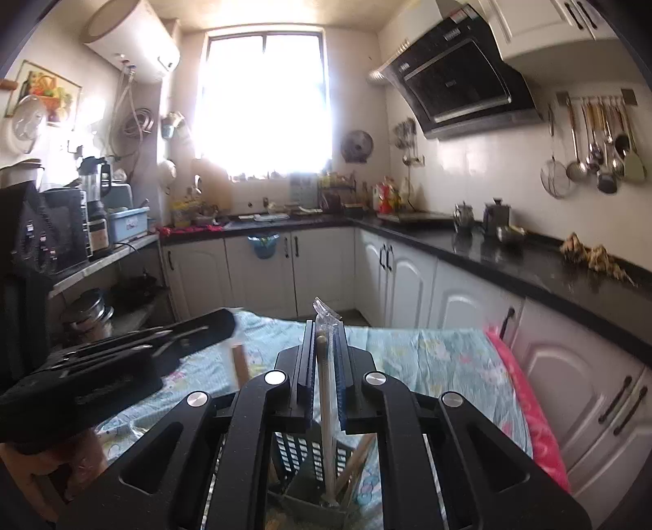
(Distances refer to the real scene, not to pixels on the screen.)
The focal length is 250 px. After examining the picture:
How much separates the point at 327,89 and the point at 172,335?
2.358 meters

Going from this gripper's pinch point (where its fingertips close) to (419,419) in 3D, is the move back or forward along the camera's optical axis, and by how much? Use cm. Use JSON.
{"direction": "back", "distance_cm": 6.6}

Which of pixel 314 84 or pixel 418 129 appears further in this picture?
pixel 314 84

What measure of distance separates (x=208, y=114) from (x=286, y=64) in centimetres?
85.7

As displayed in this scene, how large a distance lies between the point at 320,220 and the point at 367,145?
93.1 cm

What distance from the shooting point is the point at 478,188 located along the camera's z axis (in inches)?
45.55

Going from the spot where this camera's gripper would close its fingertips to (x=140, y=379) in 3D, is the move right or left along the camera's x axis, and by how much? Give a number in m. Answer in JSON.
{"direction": "left", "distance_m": 0.066}

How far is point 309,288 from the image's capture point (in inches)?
64.75

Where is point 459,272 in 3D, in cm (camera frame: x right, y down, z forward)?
(43.0, 1.4, 71.5)

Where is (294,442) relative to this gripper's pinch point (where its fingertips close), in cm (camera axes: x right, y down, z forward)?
(-3.4, 15.8, 9.9)

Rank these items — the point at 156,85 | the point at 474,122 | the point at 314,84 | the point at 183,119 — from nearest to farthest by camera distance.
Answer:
the point at 474,122, the point at 156,85, the point at 183,119, the point at 314,84

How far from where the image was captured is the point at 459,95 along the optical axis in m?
0.931

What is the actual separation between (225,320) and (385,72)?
1742mm

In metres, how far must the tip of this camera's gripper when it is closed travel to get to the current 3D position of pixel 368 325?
1.507

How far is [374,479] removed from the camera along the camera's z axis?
24.7 centimetres

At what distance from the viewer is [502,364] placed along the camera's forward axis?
414 mm

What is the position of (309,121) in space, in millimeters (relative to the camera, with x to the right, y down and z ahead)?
(-128, -1263, 1904)

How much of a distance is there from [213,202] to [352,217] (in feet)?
3.612

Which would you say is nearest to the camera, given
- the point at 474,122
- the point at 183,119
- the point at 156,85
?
the point at 474,122

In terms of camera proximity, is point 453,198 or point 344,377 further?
point 453,198

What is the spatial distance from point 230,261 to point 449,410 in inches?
60.58

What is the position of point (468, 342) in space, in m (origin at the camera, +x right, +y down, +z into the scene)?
(0.359, 0.185, 0.528)

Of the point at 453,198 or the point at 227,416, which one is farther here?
the point at 453,198

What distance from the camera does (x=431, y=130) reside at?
132.1cm

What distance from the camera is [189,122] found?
5.242 ft

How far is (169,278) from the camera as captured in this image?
140.0 cm

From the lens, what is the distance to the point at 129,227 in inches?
40.47
